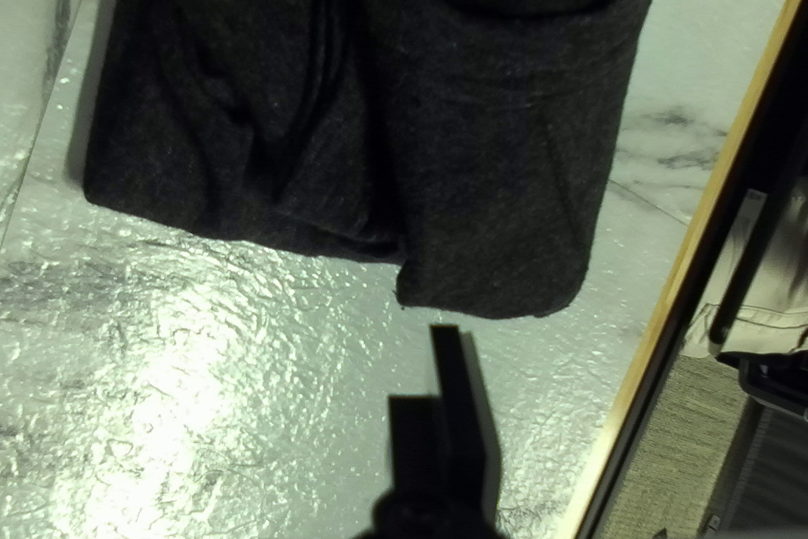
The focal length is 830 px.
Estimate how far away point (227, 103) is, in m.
0.242
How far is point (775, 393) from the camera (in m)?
1.251
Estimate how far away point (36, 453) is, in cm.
27.8
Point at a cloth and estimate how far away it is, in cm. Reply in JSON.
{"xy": [336, 119], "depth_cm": 23.6}
